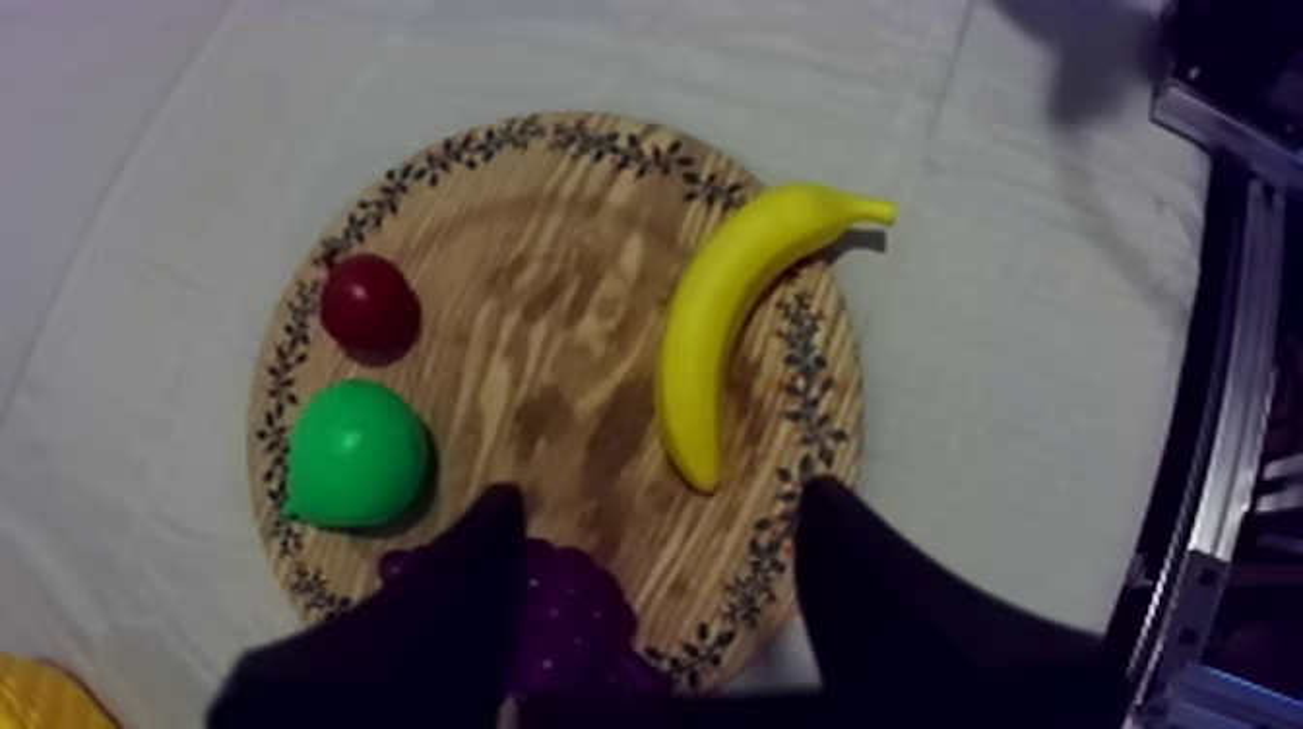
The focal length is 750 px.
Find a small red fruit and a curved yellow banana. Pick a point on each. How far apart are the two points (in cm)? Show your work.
Small red fruit: pixel (369, 303), depth ≈ 36.3 cm
Curved yellow banana: pixel (724, 330), depth ≈ 33.0 cm
Offset in the image plane ≈ 17.6 cm
Depth offset = 36.3 - 33.0 = 3.3 cm
Distance = √(offset in the image plane² + depth offset²) = √(17.6² + 3.3²) = 17.9 cm
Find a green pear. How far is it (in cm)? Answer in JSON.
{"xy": [355, 450], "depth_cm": 32.6}
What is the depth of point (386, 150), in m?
0.450
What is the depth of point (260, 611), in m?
0.369
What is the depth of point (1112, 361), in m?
0.319
